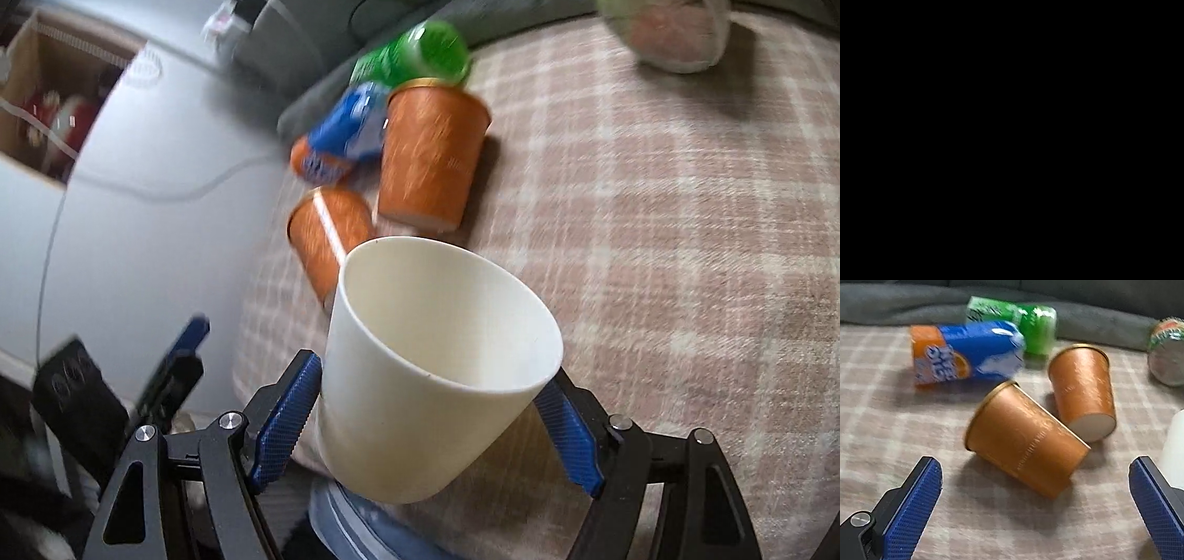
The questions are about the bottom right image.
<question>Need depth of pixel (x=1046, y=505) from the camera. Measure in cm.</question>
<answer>23.1cm</answer>
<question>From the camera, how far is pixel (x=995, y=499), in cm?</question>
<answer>22.9cm</answer>
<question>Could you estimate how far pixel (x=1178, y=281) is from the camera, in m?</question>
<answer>0.392m</answer>
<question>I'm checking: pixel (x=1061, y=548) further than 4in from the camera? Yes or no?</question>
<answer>yes</answer>
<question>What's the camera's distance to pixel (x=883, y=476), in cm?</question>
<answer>22.3cm</answer>
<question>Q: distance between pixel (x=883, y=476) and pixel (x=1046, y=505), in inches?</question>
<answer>5.4in</answer>
